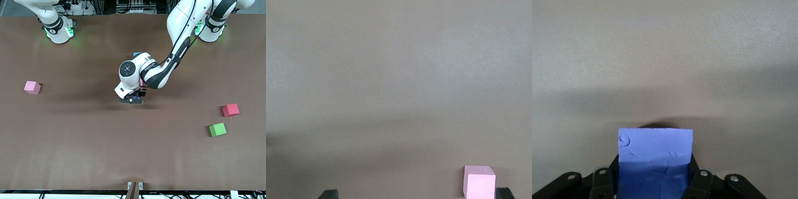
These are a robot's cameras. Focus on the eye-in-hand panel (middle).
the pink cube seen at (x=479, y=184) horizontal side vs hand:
right
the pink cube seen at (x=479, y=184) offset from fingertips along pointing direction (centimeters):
38.5
